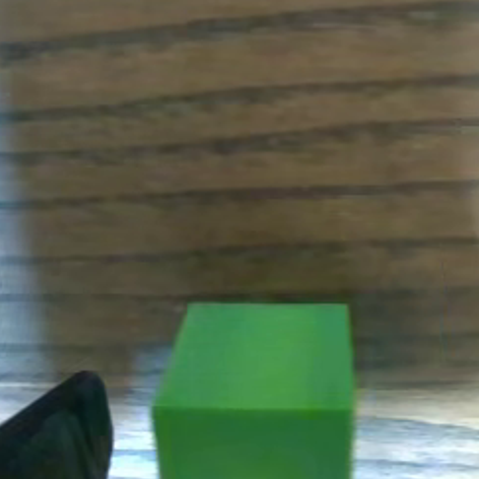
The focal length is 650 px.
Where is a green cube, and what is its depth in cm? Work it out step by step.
Location: (259, 426)
Edge pixels: (152, 430), (353, 430)
Size in the image = 353 − 152 = 201 px
True size ≈ 2.5 cm
Distance from the camera = focal length × true size / size in the image = 650 × 2.5 / 201 = 8.1 cm
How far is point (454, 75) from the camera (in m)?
0.099
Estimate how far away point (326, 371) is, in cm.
8.7
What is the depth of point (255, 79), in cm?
9.9
